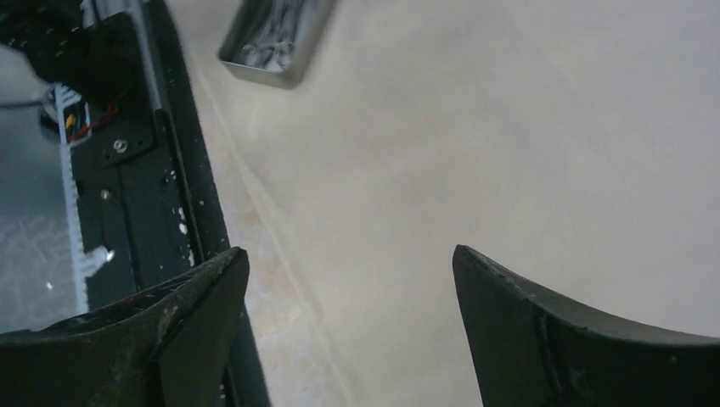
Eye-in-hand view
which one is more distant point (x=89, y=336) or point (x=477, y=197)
Point (x=477, y=197)
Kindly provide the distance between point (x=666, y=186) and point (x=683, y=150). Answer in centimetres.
3.8 centimeters
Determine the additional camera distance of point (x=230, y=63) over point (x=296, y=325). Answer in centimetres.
6.6 centimeters
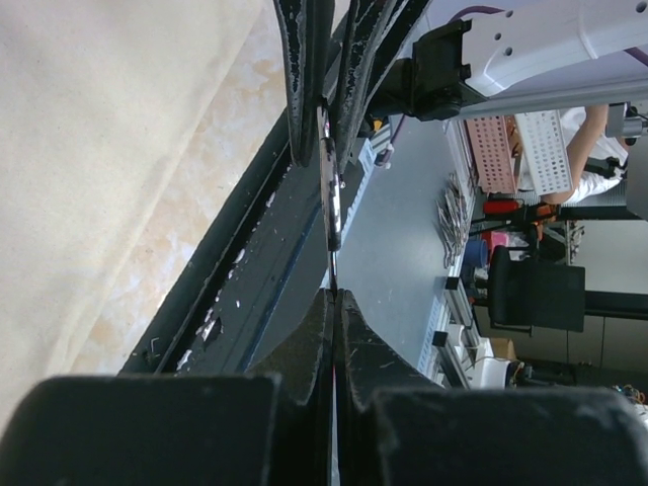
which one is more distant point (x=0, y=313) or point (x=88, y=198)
Point (x=88, y=198)
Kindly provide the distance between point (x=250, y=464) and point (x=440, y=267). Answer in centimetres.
85.6 centimeters
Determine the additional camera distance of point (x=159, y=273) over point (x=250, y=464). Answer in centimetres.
26.8 centimeters
